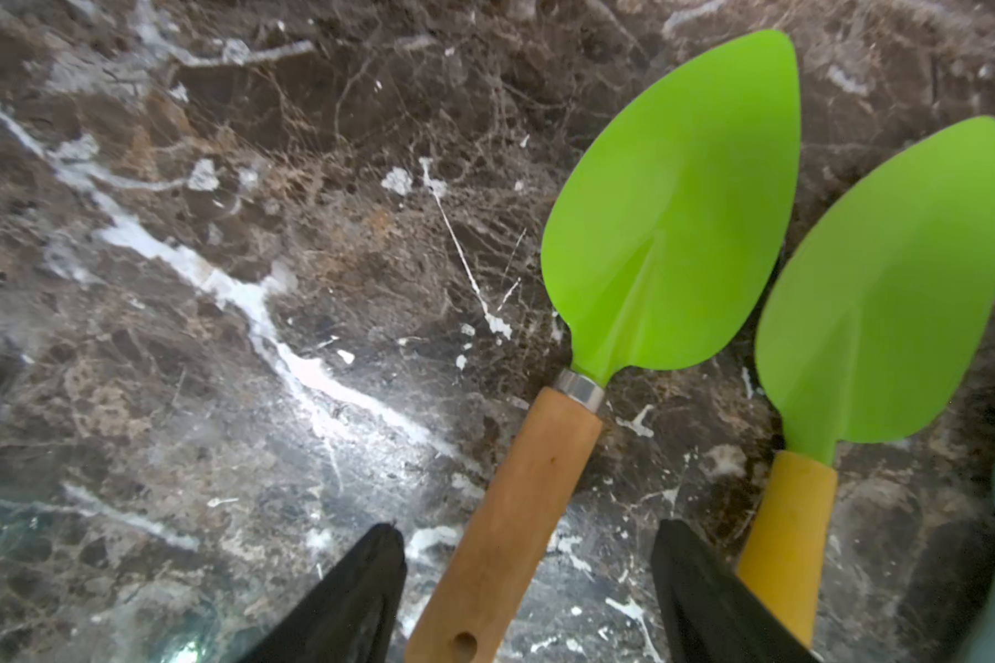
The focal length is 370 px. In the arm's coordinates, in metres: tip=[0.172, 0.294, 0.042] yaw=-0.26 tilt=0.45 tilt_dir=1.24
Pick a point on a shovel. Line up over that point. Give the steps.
Shovel: pixel (879, 305)
Where the gripper would land: (530, 528)
Offset right in the picture ≈ 0.122 m
Offset up in the picture ≈ 0.058 m
Picture right, in the arm's axes = (cos(yaw), sin(yaw)) = (cos(-0.26), sin(-0.26)) = (0.966, -0.257)
Picture up, in the arm's axes = (-sin(yaw), cos(yaw)) = (0.257, 0.966)
Move = offset right × picture right + offset up × picture up = 0.122 × (0.966, -0.257) + 0.058 × (0.257, 0.966) = (0.133, 0.025) m
Goal = tip + move = (0.172, 0.294) + (0.133, 0.025) = (0.305, 0.319) m
Length of the move = √(0.133² + 0.025²) = 0.135 m
Already lined up (within 0.02 m)? 0.135 ≥ 0.02, so no
